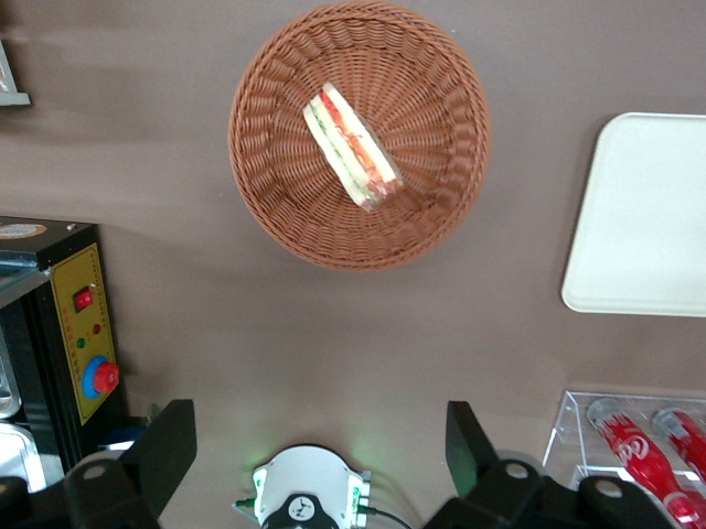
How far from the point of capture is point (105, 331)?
0.603 metres

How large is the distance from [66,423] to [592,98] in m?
0.771

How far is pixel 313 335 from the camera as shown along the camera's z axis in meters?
0.636

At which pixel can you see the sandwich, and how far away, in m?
(351,147), 0.437 m

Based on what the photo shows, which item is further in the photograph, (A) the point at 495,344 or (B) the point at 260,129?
(A) the point at 495,344

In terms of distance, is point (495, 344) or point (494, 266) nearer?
point (494, 266)

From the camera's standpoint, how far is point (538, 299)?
606 mm

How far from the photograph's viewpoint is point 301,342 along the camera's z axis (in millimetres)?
640

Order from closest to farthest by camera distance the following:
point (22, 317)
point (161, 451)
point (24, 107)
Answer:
point (161, 451) → point (22, 317) → point (24, 107)

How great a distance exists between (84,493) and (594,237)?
0.613 m

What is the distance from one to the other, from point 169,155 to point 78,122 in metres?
0.114

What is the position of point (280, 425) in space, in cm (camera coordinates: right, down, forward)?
(-12.4, 25.6, 70.2)

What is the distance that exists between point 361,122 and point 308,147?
0.316 feet

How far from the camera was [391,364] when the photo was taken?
652mm

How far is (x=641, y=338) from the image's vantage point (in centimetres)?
62.7

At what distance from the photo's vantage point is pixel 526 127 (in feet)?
1.699

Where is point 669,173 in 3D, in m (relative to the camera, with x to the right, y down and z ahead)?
(0.394, -0.122, 0.534)

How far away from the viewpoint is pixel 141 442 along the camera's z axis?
11.8 cm
